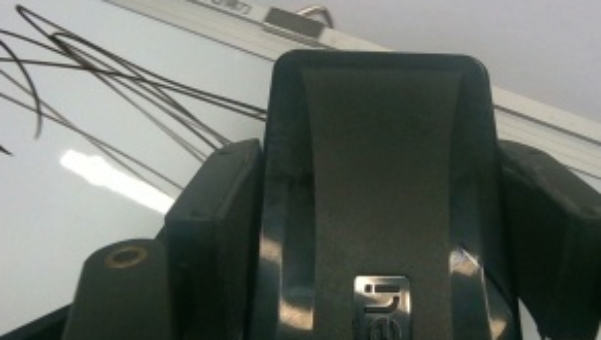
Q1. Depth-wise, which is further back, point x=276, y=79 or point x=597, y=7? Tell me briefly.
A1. Comparing how far point x=276, y=79 and point x=597, y=7 are from the camera, the farther is point x=597, y=7.

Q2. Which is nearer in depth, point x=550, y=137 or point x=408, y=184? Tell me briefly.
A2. Between point x=408, y=184 and point x=550, y=137, the nearer to the camera turns out to be point x=408, y=184.

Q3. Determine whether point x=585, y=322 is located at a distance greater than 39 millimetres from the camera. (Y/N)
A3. Y

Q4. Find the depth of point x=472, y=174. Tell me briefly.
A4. The distance between the lens and point x=472, y=174 is 85 millimetres.

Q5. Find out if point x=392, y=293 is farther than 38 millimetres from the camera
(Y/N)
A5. Y

